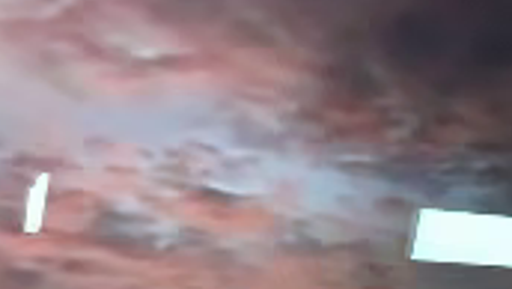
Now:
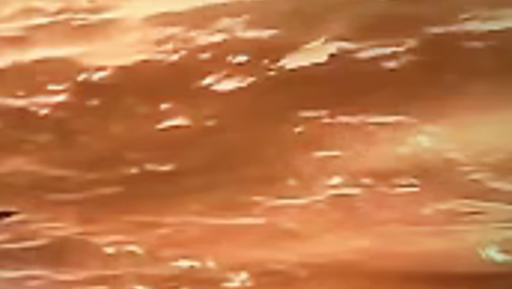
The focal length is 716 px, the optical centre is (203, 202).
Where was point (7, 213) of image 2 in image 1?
out of view
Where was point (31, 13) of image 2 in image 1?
out of view
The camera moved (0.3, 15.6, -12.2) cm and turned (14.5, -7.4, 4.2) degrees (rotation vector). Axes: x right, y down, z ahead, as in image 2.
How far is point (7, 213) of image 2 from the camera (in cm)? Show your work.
Match in image 1: out of view, so can't triangulate
Depth ≈ 52.5 cm
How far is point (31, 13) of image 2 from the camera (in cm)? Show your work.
Match in image 1: out of view, so can't triangulate
Depth ≈ 52.5 cm
